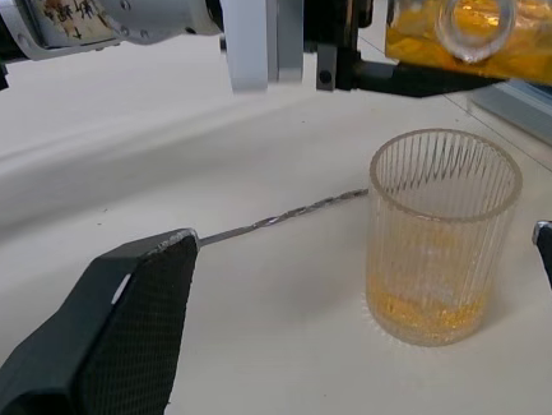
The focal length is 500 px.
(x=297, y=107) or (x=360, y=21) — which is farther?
(x=297, y=107)

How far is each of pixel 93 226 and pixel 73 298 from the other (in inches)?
11.42

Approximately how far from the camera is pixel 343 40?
0.693 ft

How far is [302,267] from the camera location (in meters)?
0.304

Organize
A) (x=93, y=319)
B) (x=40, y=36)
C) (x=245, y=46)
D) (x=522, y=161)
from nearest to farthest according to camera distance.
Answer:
(x=93, y=319), (x=245, y=46), (x=40, y=36), (x=522, y=161)

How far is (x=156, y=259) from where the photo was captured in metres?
0.082

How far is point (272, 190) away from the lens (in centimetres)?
35.9

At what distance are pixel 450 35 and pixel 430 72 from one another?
0.075 feet

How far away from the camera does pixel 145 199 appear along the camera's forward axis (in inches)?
14.27

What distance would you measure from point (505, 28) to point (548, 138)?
0.219 meters

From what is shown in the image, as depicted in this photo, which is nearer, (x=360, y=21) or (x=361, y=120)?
(x=360, y=21)

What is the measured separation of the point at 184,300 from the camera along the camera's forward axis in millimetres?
97

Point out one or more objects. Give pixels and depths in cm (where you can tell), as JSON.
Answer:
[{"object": "square bottle", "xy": [501, 12], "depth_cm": 17.4}, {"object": "glass", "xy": [444, 236]}]

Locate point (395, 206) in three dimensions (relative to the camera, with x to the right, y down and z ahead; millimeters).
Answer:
(50, -1, 205)

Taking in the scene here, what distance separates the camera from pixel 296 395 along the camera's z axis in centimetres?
24.4

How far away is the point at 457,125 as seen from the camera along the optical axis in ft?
1.323

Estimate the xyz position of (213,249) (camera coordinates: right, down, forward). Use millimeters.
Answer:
(-39, 27, 321)

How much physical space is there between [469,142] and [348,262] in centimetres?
10.8
